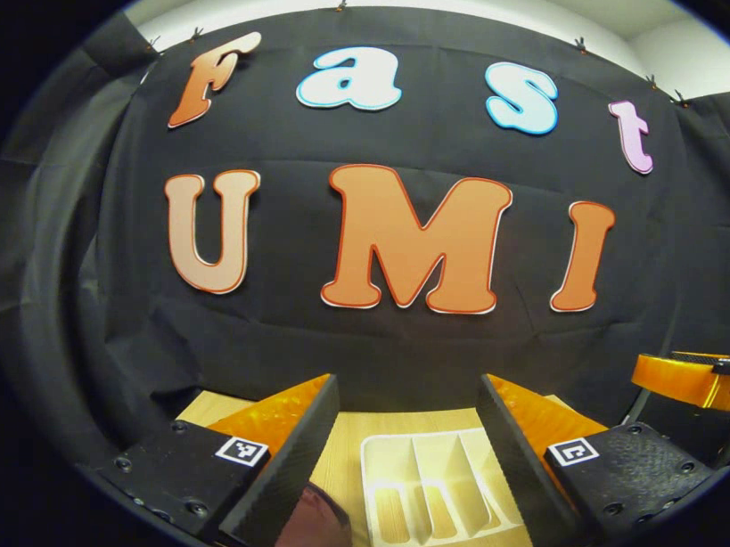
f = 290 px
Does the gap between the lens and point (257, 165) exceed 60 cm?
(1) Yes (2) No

(2)

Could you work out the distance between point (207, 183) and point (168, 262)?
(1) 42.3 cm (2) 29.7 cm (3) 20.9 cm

(3)

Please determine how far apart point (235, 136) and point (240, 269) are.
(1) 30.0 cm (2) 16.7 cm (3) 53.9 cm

(1)

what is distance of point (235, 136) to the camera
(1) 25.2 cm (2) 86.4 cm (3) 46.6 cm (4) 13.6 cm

(3)

